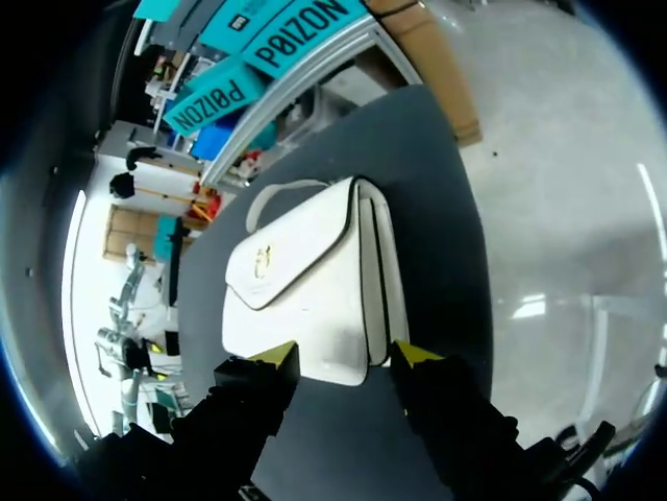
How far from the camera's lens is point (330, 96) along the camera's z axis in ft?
3.111

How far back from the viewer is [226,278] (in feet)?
0.751

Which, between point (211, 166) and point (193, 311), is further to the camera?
point (211, 166)

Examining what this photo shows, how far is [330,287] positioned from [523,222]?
0.872 meters

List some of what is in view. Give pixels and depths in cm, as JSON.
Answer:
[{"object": "bag", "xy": [301, 283], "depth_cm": 14.3}]

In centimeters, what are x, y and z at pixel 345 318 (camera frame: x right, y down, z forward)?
(0.0, 3.2, 11.7)

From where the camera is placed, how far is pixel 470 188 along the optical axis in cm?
13.6

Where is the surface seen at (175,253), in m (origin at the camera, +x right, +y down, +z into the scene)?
(-1.288, -0.048, 1.325)

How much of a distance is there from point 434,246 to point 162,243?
5.981ft

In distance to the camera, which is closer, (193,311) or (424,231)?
(424,231)

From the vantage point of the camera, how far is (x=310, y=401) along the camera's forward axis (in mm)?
203

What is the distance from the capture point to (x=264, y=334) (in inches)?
6.49

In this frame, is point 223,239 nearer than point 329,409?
No

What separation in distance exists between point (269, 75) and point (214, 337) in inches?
29.93

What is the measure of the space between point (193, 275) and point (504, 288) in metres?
1.110

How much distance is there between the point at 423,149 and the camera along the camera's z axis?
162 mm

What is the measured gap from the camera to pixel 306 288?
139 mm

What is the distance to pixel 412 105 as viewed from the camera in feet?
0.570
